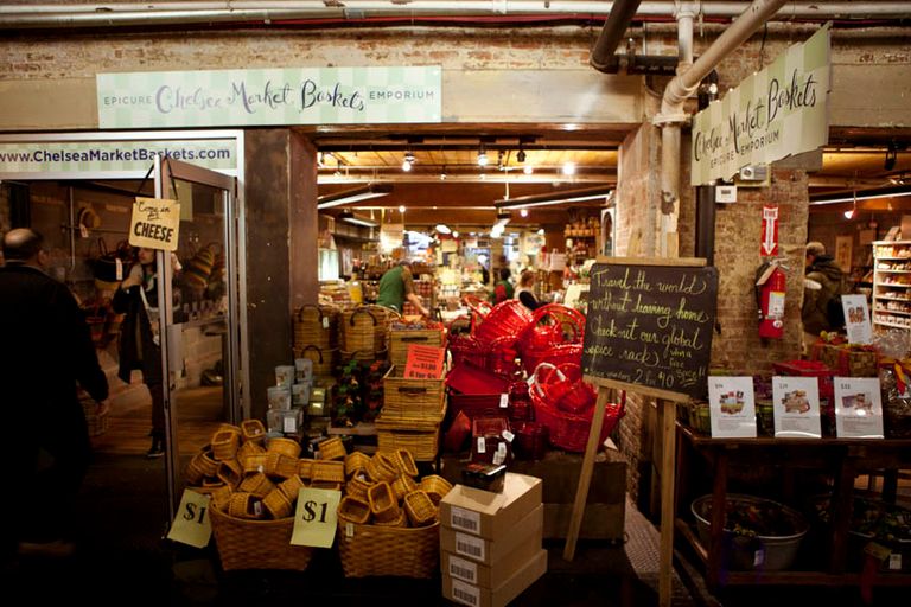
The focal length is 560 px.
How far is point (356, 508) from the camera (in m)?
3.555
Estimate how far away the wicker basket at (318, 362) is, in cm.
507.8
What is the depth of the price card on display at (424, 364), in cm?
421.1
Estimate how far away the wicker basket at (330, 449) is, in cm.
405.5
